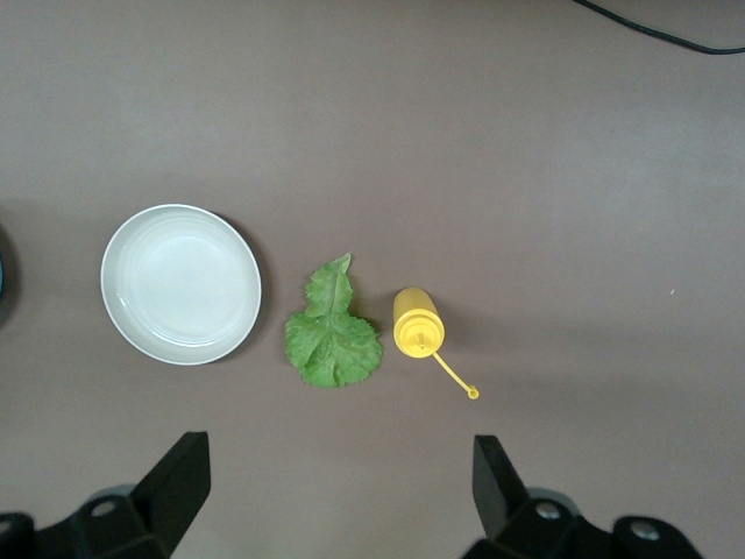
Find the depth of the beige plate. Roughly is fine.
22 inches.
Grasp planning: width of the beige plate? Roughly is fine.
8 inches.
From this vantage point, how far off is the lettuce? Roughly is fine.
22 inches.
